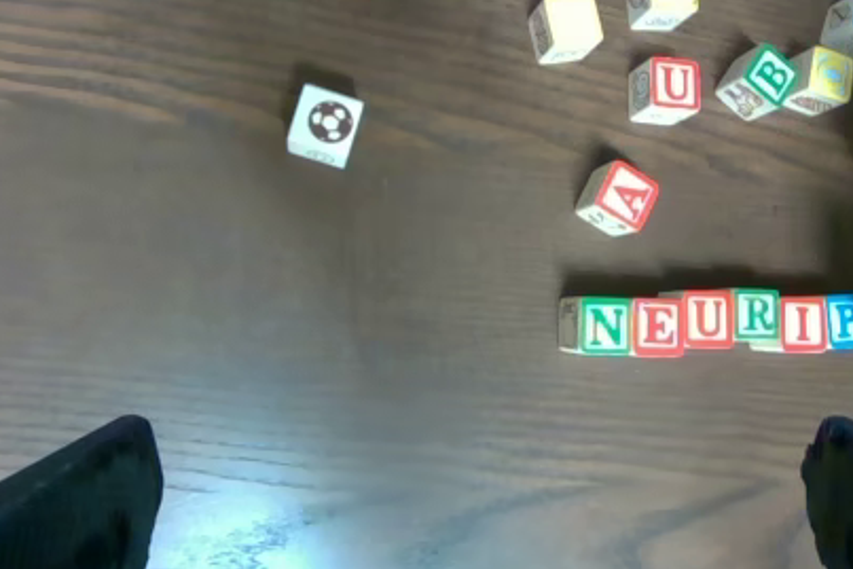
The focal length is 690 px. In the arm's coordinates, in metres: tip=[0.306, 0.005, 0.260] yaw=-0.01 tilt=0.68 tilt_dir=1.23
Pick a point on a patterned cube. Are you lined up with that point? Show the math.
Patterned cube: at (667, 77)
Going straight down, the gripper lands at: (339, 370)
Gap right in the picture ≈ 0.172 m
Gap up in the picture ≈ 0.163 m
Picture right, in the arm's axes = (cos(yaw), sin(yaw)) = (cos(-0.01), sin(-0.01)) = (1.000, -0.010)
Picture up, in the arm's axes = (-sin(yaw), cos(yaw)) = (0.010, 1.000)
Move = gap right × picture right + gap up × picture up = 0.172 × (1.000, -0.010) + 0.163 × (0.010, 1.000) = (0.174, 0.161) m
Target = tip + move = (0.306, 0.005) + (0.174, 0.161) = (0.480, 0.166) m
Length of the move = √(0.174² + 0.161²) = 0.237 m
Lined up (within 0.02 m)? 0.237 ≥ 0.02, so no
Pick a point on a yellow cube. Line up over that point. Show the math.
Yellow cube: at (822, 89)
Going straight down, the gripper lands at: (339, 370)
Gap right in the picture ≈ 0.276 m
Gap up in the picture ≈ 0.166 m
Picture right, in the arm's axes = (cos(yaw), sin(yaw)) = (cos(-0.01), sin(-0.01)) = (1.000, -0.010)
Picture up, in the arm's axes = (-sin(yaw), cos(yaw)) = (0.010, 1.000)
Move = gap right × picture right + gap up × picture up = 0.276 × (1.000, -0.010) + 0.166 × (0.010, 1.000) = (0.278, 0.163) m
Target = tip + move = (0.306, 0.005) + (0.278, 0.163) = (0.584, 0.168) m
Length of the move = √(0.278² + 0.163²) = 0.322 m
Lined up to begin with (within 0.02 m)? 0.322 ≥ 0.02, so no
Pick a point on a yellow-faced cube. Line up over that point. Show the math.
Yellow-faced cube: at (564, 22)
Going straight down, the gripper lands at: (339, 370)
Gap right in the picture ≈ 0.109 m
Gap up in the picture ≈ 0.187 m
Picture right, in the arm's axes = (cos(yaw), sin(yaw)) = (cos(-0.01), sin(-0.01)) = (1.000, -0.010)
Picture up, in the arm's axes = (-sin(yaw), cos(yaw)) = (0.010, 1.000)
Move = gap right × picture right + gap up × picture up = 0.109 × (1.000, -0.010) + 0.187 × (0.010, 1.000) = (0.111, 0.186) m
Target = tip + move = (0.306, 0.005) + (0.111, 0.186) = (0.417, 0.191) m
Length of the move = √(0.111² + 0.186²) = 0.217 m
Lined up to begin with (within 0.02 m)? 0.217 ≥ 0.02, so no
